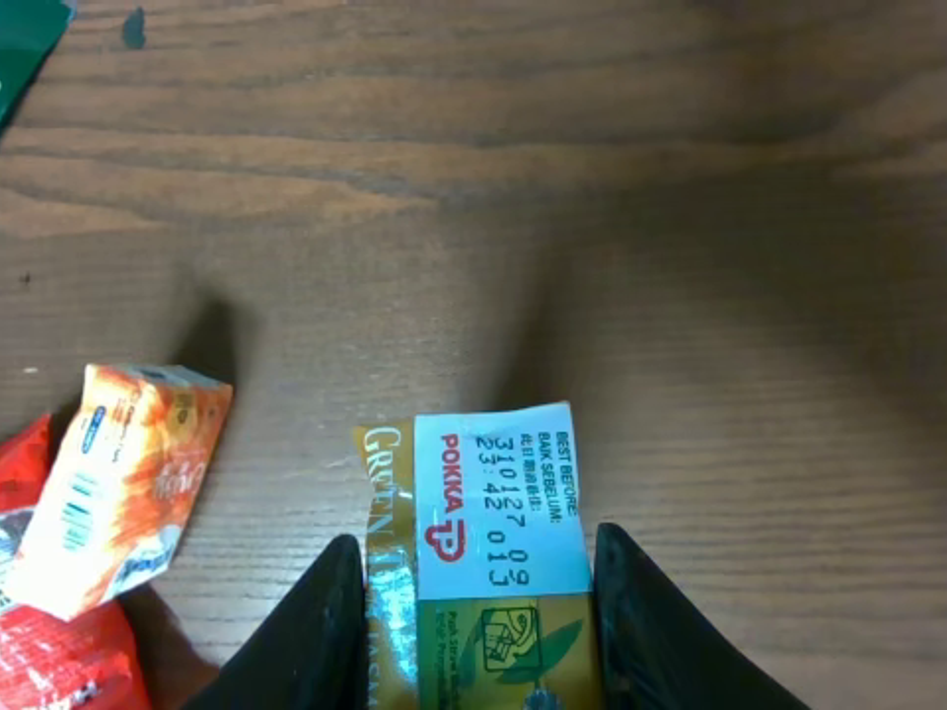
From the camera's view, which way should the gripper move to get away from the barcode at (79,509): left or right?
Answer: Right
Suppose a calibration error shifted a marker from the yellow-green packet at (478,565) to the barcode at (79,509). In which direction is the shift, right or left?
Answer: Left
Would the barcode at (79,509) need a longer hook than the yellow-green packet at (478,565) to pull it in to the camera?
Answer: Yes
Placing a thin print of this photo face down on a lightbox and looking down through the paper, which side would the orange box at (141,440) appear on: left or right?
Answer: Right
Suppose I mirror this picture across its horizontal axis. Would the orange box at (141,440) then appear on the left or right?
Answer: Left
